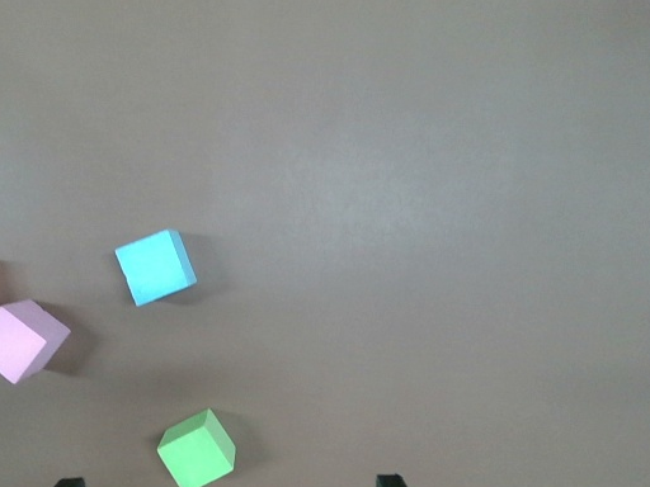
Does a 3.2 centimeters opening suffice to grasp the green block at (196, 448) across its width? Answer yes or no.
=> No
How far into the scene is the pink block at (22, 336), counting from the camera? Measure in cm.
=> Approx. 50.0 centimeters
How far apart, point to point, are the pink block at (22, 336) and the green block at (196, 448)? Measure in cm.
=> Approx. 21.3 centimeters
